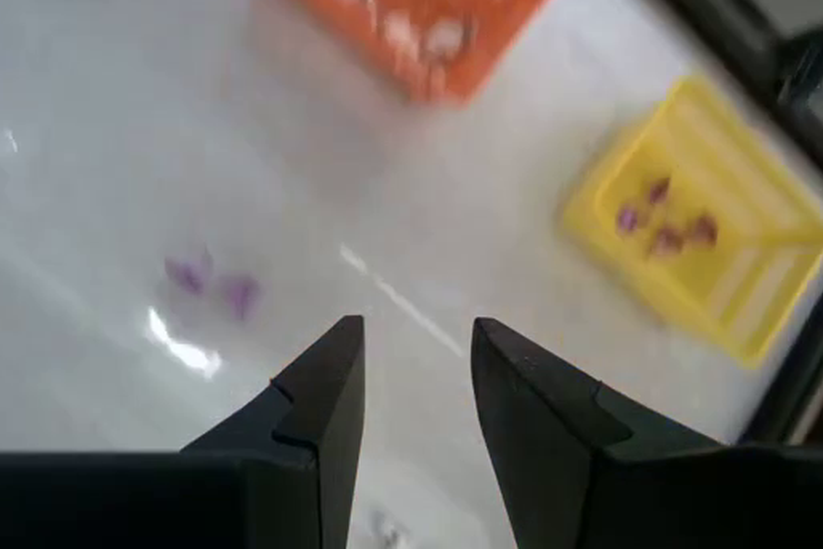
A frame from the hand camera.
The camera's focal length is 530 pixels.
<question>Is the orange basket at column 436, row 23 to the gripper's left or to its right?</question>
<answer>right</answer>
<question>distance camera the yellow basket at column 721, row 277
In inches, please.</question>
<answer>14.6 in</answer>
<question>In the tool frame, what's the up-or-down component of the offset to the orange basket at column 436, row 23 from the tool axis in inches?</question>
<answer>3.1 in up</answer>
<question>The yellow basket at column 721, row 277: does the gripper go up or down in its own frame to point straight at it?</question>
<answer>down</answer>
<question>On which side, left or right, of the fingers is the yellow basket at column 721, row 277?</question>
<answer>right</answer>
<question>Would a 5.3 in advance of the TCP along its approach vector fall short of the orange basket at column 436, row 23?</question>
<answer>yes</answer>
